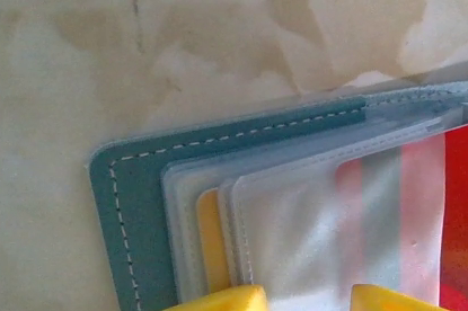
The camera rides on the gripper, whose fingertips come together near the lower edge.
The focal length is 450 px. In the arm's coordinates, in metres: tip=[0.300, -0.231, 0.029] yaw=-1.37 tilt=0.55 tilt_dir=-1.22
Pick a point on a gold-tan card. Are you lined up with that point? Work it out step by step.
Gold-tan card: pixel (209, 242)
Where the gripper would land: (292, 291)
Offset right in the picture: about -0.016 m
Offset up in the picture: about 0.017 m
Picture right, in the arm's axes = (cos(yaw), sin(yaw)) = (cos(-1.37), sin(-1.37)) = (0.199, -0.980)
Picture up, in the arm's axes = (-sin(yaw), cos(yaw)) = (0.980, 0.199)
Move = offset right * picture right + offset up * picture up = -0.016 * (0.199, -0.980) + 0.017 * (0.980, 0.199) = (0.013, 0.019) m
New position = tip + move = (0.300, -0.231) + (0.013, 0.019) = (0.313, -0.212) m
Length of the move = sqrt(0.013^2 + 0.019^2) = 0.023 m
Lined up (within 0.02 m)? 0.023 >= 0.02, so no
